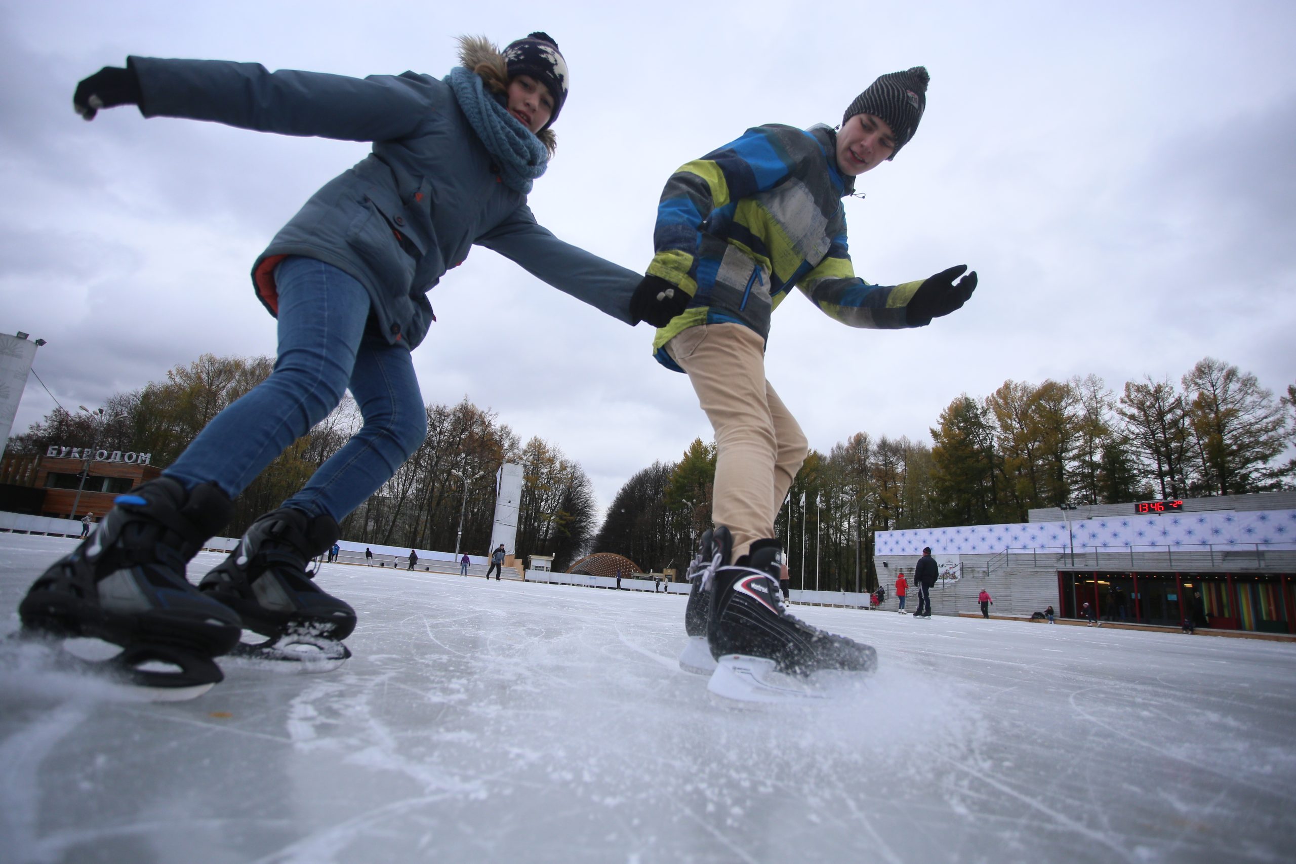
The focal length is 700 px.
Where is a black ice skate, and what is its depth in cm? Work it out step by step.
Position in the image: (143, 591)
Opposite edges: (125, 682), (163, 477)
Size in the image = sqrt((163 - 125)**2 + (682 - 477)**2) = 208 px
Actual size ~ 29.0 cm
Depth = focal length * actual size / size in the image = 700 * 29.0 / 208 = 97.6 cm
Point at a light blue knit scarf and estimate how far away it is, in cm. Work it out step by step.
Position in the image: (499, 131)
Opposite edges: (452, 69), (534, 177)
Size in the image = sqrt((534 - 452)**2 + (177 - 69)**2) = 136 px
Actual size ~ 30.3 cm
Depth = focal length * actual size / size in the image = 700 * 30.3 / 136 = 156.0 cm
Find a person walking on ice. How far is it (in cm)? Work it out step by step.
Position in the image: (325, 333)
Opposite edges: (139, 675), (481, 38)
Size in the image = sqrt((481 - 139)**2 + (675 - 38)**2) = 723 px
Actual size ~ 138.5 cm
Depth = focal length * actual size / size in the image = 700 * 138.5 / 723 = 134.1 cm
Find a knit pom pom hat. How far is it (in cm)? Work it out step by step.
Position in the image: (539, 66)
Opposite edges: (521, 39), (561, 109)
Size in the image = sqrt((561 - 521)**2 + (109 - 39)**2) = 81 px
Actual size ~ 19.1 cm
Depth = focal length * actual size / size in the image = 700 * 19.1 / 81 = 165.1 cm
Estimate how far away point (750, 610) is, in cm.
136.1
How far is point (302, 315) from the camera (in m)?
1.270
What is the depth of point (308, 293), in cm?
128.3
